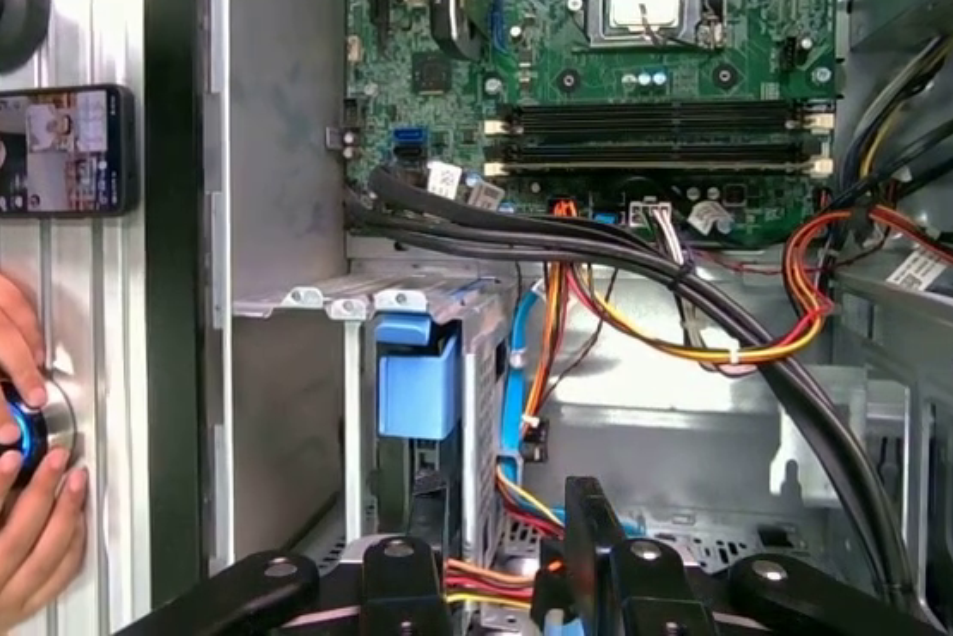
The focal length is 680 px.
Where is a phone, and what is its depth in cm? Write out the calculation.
Pixel: (38, 153)
Opposite edges: (26, 91), (29, 215)
Span in the image = sqrt((29 - 26)^2 + (215 - 91)^2) = 124 px
Physical span ≈ 7.8 cm
Distance = focal length * physical span / span in the image = 680 * 7.8 / 124 = 42.8 cm
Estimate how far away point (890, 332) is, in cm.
25.8
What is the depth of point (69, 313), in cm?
43.6
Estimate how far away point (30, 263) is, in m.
0.442
